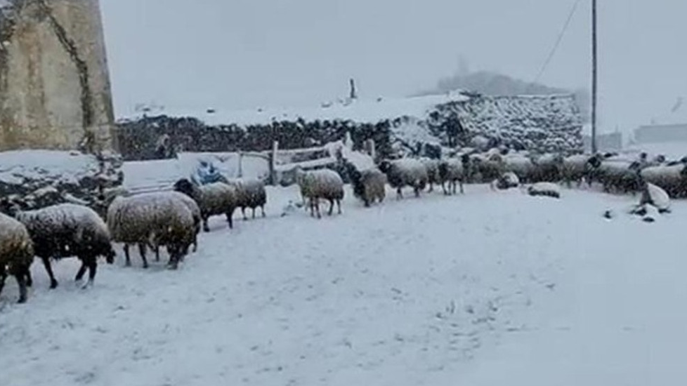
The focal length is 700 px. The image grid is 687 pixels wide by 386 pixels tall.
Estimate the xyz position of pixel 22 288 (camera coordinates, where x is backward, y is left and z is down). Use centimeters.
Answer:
(-810, 357, 107)

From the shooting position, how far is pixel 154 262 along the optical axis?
34.1 ft

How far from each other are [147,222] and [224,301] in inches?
91.1

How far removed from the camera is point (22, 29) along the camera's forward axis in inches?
455

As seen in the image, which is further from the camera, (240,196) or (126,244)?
(240,196)

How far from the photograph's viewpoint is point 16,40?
1147cm

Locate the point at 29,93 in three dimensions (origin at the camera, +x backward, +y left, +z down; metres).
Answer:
(-11.59, 4.99, -1.59)

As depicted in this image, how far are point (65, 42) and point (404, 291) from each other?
7394 millimetres

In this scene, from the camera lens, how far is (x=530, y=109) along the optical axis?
30.5 meters

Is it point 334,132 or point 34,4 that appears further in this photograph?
point 334,132

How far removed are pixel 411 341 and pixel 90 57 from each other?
8.47 metres

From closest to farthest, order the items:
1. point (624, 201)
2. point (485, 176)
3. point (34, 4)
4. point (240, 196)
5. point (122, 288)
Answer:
1. point (122, 288)
2. point (34, 4)
3. point (240, 196)
4. point (624, 201)
5. point (485, 176)

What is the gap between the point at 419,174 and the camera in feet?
60.6

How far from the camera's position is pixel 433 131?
2594 cm

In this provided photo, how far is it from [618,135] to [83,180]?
171 ft

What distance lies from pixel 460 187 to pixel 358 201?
4.23 metres

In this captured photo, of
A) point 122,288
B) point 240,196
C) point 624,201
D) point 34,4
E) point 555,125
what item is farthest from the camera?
point 555,125

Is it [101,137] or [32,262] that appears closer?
[32,262]

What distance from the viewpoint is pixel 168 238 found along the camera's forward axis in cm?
1004

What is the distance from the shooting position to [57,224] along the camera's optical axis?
886 cm

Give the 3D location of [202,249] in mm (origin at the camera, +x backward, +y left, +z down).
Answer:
(-11455, 2250, 908)

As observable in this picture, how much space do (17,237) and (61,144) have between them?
432 centimetres

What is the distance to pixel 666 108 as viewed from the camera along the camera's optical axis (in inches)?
3038
